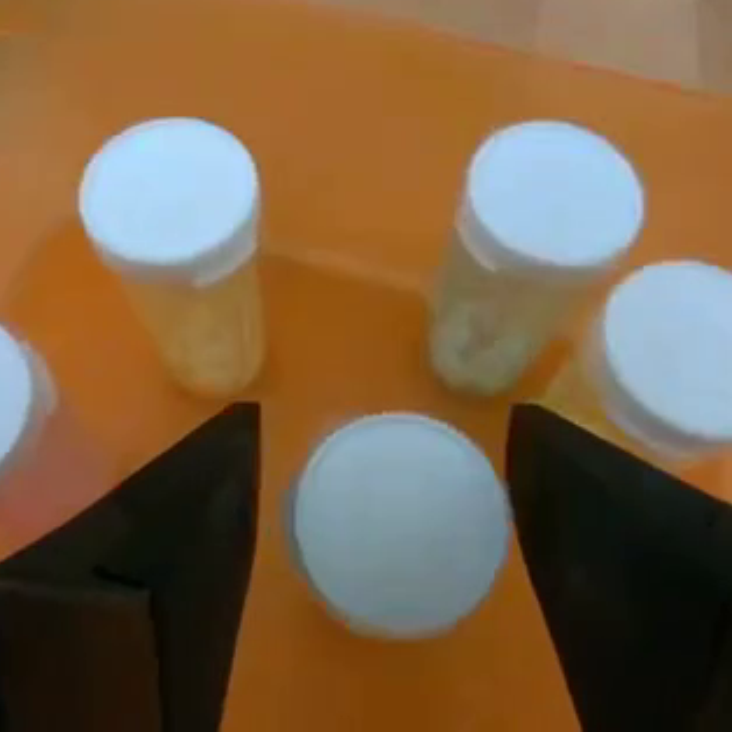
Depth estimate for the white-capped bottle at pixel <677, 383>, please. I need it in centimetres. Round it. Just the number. 10
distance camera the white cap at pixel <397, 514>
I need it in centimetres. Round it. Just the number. 9
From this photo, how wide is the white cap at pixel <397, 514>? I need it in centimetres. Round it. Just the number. 3
